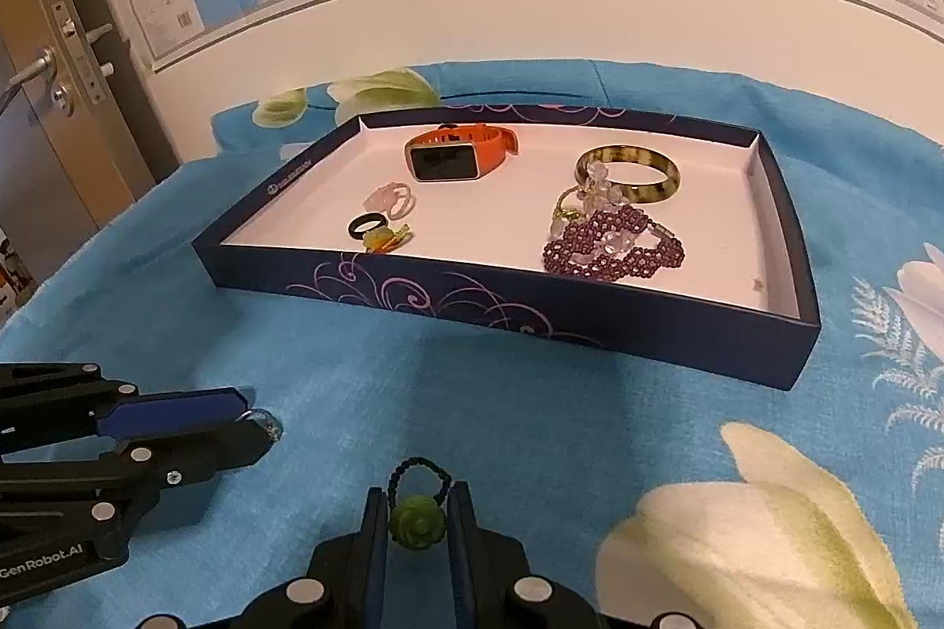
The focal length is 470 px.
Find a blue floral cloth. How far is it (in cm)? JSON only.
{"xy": [575, 448], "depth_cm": 14.1}
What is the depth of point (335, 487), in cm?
15.4
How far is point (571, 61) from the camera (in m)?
0.301
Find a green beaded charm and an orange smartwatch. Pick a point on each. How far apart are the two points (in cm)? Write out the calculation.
Green beaded charm: at (417, 521), depth ≈ 12.3 cm
Orange smartwatch: at (451, 151), depth ≈ 26.0 cm
Difference in the image plane ≈ 17.7 cm
Depth difference = 26.0 − 12.3 = 13.7 cm
Total distance = √(difference in the image plane² + depth difference²) = √(17.7² + 13.7²) = 22.4 cm
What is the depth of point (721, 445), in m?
0.127
